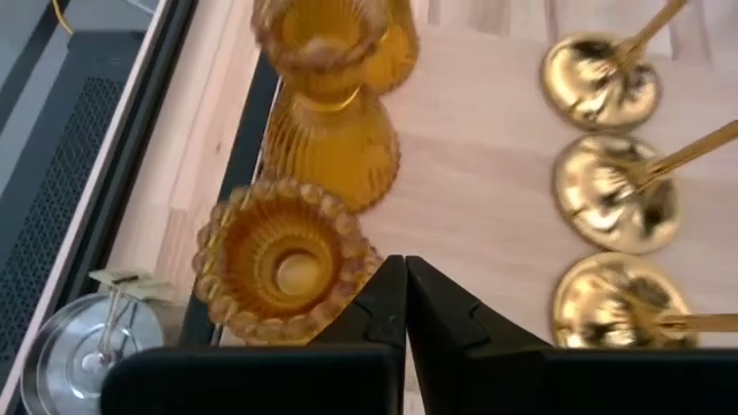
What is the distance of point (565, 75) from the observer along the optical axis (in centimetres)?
20.6

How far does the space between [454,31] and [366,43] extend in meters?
0.14

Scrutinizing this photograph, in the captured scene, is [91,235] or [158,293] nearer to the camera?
[158,293]

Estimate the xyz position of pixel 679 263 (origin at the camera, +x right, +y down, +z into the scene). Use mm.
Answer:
(154, 26, 185)

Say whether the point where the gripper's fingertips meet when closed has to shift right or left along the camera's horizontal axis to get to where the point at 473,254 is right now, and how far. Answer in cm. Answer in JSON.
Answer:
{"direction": "right", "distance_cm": 3.9}

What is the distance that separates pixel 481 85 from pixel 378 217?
0.323 feet

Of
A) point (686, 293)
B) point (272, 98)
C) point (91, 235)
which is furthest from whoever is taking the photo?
point (91, 235)

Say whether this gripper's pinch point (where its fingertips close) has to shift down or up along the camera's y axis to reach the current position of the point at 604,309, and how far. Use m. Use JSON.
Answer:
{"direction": "down", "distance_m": 0.025}

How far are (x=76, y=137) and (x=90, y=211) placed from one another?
0.991 ft

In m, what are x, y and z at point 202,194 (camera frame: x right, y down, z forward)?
(-0.152, -0.015, 0.333)

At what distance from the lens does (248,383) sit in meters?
0.04

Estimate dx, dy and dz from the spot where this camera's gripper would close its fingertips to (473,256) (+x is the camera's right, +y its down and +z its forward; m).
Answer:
(0.039, 0.003, 0.070)

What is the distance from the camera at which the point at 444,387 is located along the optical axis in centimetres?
6.8

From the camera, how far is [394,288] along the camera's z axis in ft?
0.27

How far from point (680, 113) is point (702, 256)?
85mm

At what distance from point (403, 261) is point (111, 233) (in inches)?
12.19

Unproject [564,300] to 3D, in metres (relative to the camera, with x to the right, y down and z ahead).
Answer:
(0.088, 0.041, 0.170)

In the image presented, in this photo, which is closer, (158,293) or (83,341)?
(83,341)

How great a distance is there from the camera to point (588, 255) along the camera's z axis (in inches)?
7.21

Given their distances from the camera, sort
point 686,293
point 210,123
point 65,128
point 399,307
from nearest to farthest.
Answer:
point 399,307
point 686,293
point 210,123
point 65,128

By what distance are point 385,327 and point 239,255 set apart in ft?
0.18

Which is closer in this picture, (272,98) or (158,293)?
(272,98)

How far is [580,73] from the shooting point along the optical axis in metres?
0.20

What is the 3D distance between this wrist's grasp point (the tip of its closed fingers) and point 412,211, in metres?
0.08

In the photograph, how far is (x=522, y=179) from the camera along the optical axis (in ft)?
0.64

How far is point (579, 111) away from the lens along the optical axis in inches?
7.98

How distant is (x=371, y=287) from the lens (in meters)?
0.08
